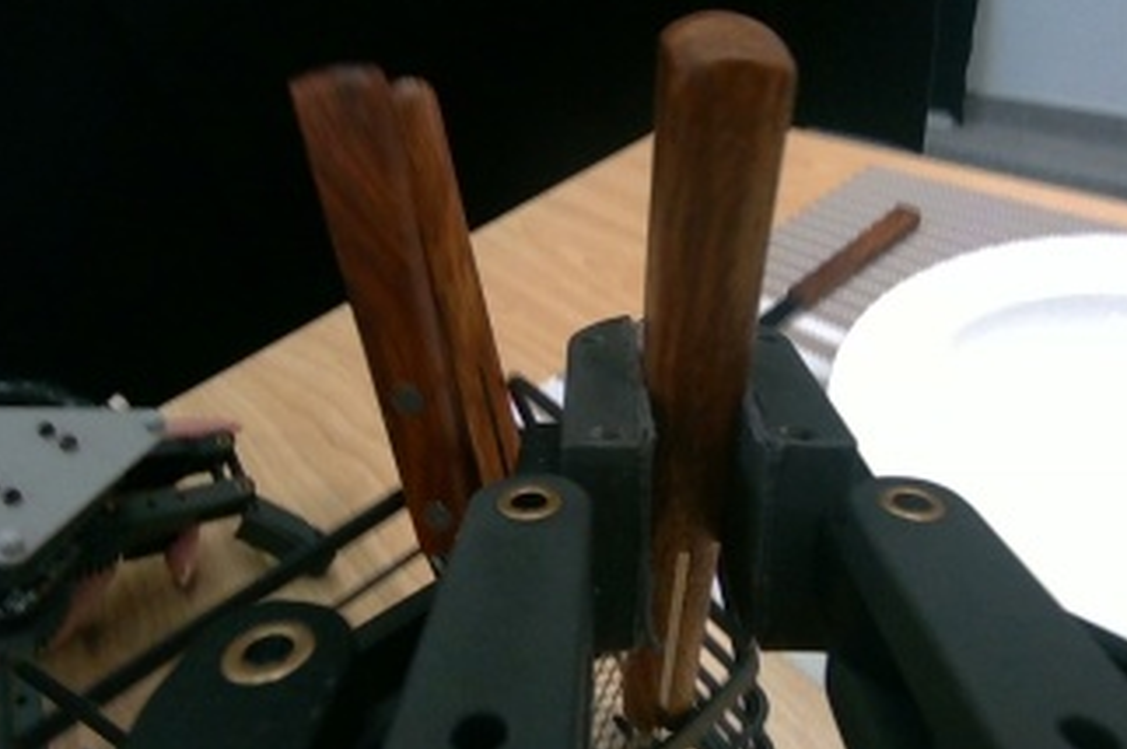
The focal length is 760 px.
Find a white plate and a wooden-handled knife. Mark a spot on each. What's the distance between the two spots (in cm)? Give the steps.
White plate: pixel (1090, 376), depth ≈ 30.7 cm
Wooden-handled knife: pixel (369, 120), depth ≈ 13.3 cm
Gap across the image ≈ 24.4 cm
Depth gap = 30.7 − 13.3 = 17.4 cm
Distance = √(gap across the image² + depth gap²) = √(24.4² + 17.4²) = 30.0 cm
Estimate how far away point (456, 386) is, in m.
0.15
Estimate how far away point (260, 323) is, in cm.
116.8
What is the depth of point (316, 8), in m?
1.05
